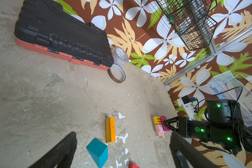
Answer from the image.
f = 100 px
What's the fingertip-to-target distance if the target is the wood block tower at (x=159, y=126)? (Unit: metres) 0.372 m
